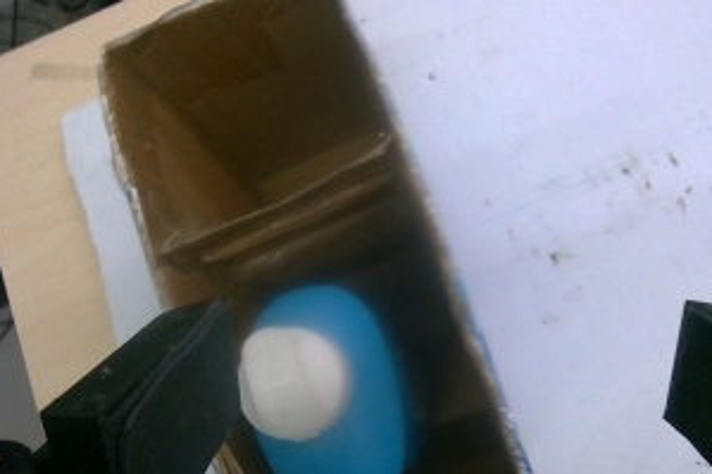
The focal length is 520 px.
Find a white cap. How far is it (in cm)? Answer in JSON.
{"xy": [294, 365], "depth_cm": 14.6}
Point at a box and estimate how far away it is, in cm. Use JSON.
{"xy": [267, 172], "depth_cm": 35.9}
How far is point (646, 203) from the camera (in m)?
0.339
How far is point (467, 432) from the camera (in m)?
0.324
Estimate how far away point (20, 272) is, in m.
0.404
